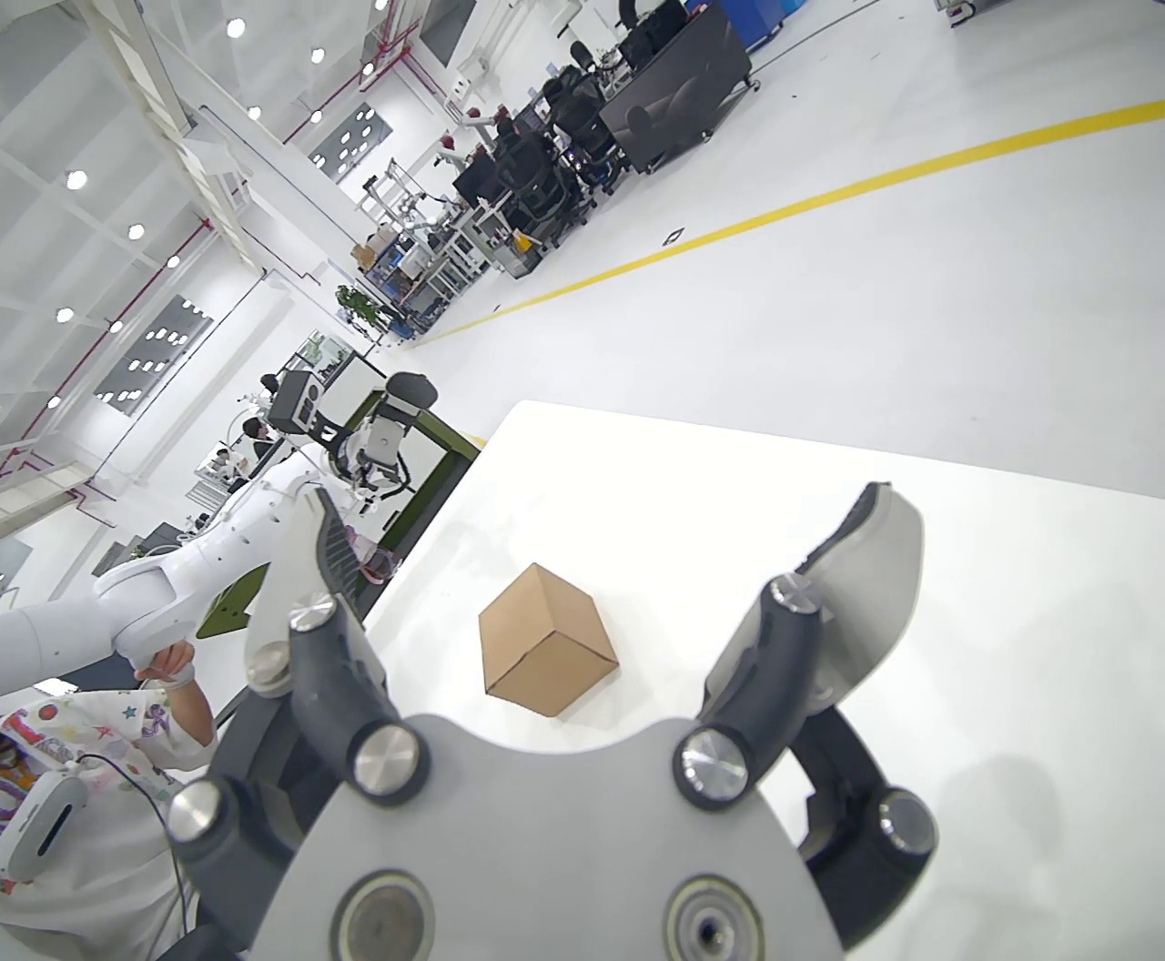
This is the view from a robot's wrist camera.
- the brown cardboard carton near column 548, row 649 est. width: 12.1cm
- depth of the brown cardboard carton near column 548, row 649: 34.3cm
